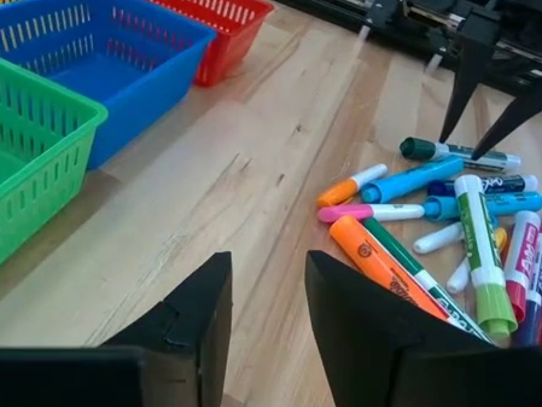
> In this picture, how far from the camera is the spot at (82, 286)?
approx. 18 cm
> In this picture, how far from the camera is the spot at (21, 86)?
approx. 18 cm
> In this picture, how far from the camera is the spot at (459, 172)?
approx. 35 cm
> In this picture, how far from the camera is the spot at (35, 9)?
approx. 25 cm
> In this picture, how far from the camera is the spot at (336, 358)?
approx. 9 cm
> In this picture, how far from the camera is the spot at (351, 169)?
approx. 32 cm
